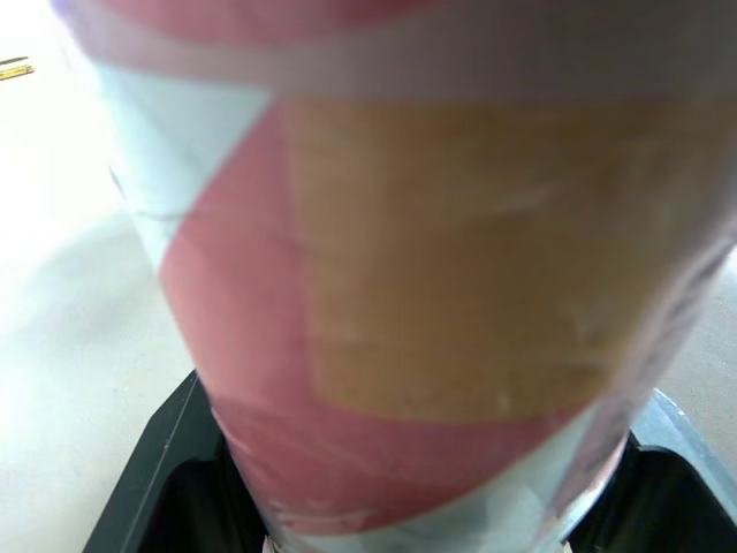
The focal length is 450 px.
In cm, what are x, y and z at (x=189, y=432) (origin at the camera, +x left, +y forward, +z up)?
(2.6, 6.6, -2.3)

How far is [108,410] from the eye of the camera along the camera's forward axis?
0.12 m

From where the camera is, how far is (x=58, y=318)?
14.3cm

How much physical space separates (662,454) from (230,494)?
61mm

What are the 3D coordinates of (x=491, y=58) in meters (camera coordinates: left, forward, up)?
(-0.012, 0.044, 0.021)

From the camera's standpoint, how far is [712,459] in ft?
0.20

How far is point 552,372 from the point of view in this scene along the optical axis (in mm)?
55

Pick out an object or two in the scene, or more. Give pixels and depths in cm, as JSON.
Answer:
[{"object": "tube", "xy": [438, 289], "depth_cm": 5.0}]

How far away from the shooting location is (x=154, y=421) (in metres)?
0.07

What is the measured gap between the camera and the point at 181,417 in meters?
0.07

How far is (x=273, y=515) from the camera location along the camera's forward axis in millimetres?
67

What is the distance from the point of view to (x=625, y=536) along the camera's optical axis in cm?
6.6

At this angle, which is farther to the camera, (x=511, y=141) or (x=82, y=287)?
(x=82, y=287)

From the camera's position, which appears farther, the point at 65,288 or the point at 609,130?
the point at 65,288

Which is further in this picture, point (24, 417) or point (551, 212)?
point (24, 417)

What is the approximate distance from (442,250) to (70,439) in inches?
4.30

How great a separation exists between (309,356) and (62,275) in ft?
0.48
